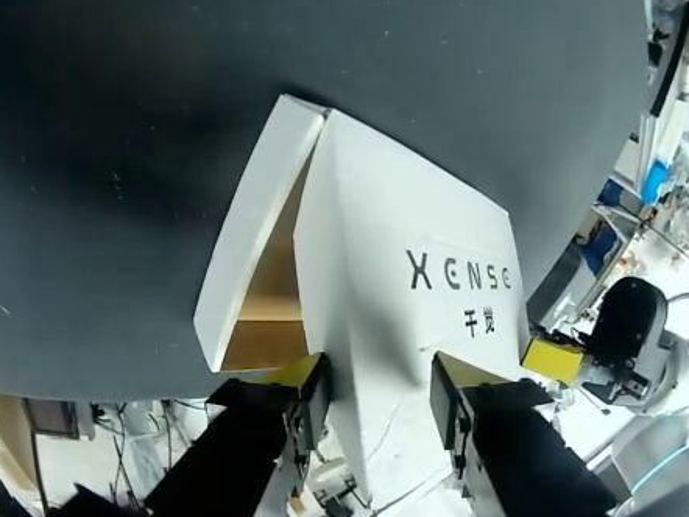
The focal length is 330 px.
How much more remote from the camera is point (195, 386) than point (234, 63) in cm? 11.0 centimetres
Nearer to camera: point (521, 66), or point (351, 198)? point (351, 198)
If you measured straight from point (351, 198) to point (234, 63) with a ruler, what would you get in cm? 7.7 centimetres
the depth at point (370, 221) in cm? 12.3 centimetres
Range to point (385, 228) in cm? 12.9 centimetres
